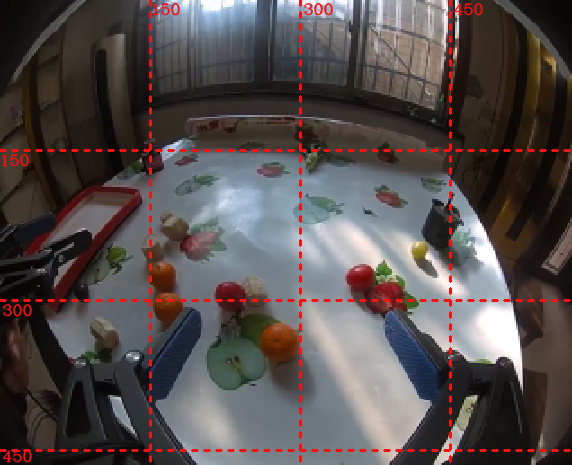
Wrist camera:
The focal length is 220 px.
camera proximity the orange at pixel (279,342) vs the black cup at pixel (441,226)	the orange
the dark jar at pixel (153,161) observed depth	473 millimeters
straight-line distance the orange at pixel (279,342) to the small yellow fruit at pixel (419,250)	240 millimeters
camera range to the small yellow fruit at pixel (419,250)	287 millimeters
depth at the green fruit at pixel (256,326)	219 millimeters
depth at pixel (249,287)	228 millimeters
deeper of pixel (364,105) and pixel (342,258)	pixel (364,105)
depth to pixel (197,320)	101 millimeters
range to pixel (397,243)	324 millimeters
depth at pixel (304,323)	225 millimeters
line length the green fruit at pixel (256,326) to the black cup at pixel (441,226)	313 millimeters
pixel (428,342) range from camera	70 millimeters
